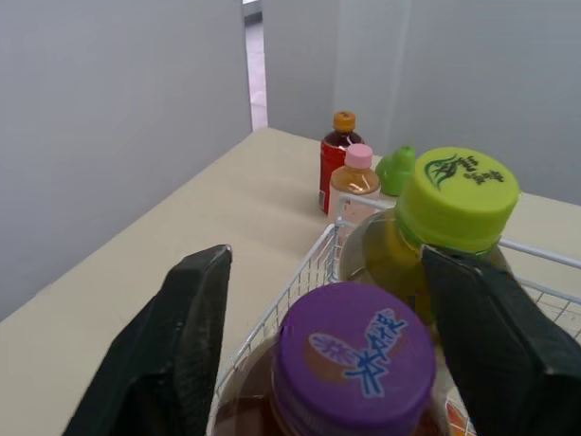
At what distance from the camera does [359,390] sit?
0.062m

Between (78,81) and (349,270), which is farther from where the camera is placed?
(78,81)

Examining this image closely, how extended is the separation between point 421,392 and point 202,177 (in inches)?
25.27

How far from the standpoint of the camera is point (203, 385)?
0.241 feet

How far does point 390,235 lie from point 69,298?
0.485 meters

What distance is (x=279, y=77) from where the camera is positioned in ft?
2.824

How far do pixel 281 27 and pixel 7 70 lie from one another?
53.6 cm

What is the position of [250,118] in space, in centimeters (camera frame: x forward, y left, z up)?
(85.2, 9.0, 22.8)

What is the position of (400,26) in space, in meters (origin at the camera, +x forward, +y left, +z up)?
(0.917, -0.273, 0.477)

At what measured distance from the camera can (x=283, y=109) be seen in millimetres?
899

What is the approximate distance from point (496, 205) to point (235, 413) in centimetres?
8.0

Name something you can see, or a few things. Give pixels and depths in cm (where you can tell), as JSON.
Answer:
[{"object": "red bottle", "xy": [340, 149]}, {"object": "pink-capped bottle", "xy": [356, 177], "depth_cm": 43.6}]

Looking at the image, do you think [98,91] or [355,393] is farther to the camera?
[98,91]

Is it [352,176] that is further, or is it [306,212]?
[306,212]

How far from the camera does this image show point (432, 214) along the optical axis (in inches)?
3.76

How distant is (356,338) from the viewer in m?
0.069

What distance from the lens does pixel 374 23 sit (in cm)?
83.0

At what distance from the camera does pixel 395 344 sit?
2.67 inches
